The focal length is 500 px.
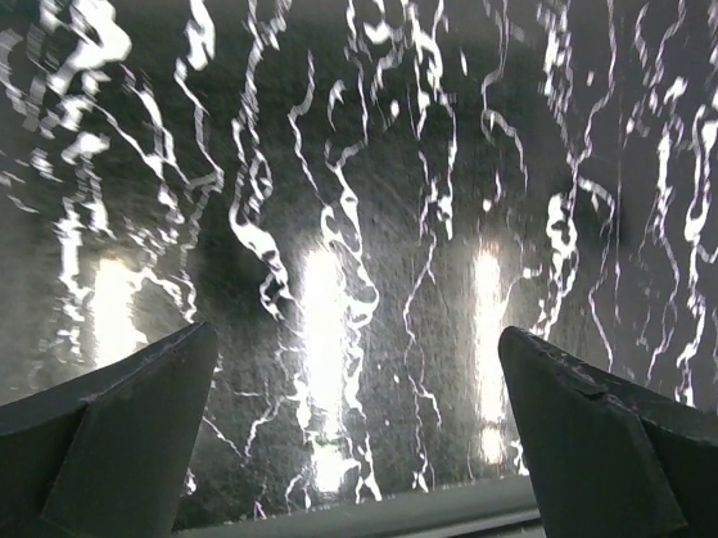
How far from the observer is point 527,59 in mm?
347

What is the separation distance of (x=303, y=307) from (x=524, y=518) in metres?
0.232

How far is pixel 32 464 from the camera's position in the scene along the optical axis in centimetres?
6.6

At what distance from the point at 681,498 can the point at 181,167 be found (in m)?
0.280

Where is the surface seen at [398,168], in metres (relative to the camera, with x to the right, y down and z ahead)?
(0.026, -0.065, 0.325)

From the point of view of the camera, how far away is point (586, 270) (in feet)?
1.210

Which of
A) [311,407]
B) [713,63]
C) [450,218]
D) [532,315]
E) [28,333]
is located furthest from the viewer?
[713,63]

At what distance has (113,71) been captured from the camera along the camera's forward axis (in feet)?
0.906

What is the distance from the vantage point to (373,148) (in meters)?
0.319

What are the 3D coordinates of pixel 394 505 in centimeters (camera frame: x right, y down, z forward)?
(2.4, 16.0, 33.6)

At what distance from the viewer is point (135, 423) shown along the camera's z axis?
9.7cm

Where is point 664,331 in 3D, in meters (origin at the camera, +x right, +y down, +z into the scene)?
(0.244, 0.050, 0.393)

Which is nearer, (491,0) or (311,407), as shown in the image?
(311,407)

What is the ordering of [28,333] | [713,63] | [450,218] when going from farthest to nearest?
[713,63] → [450,218] → [28,333]

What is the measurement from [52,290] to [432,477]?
10.39 inches

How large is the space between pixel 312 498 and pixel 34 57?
301mm

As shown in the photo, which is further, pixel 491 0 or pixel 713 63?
pixel 713 63

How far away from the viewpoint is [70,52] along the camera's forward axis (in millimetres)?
270

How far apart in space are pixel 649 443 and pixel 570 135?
328 millimetres

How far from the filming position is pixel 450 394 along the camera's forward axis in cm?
34.2

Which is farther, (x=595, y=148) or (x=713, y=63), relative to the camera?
(x=713, y=63)

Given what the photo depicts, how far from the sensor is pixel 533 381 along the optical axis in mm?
124

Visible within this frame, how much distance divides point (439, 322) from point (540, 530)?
0.594 ft
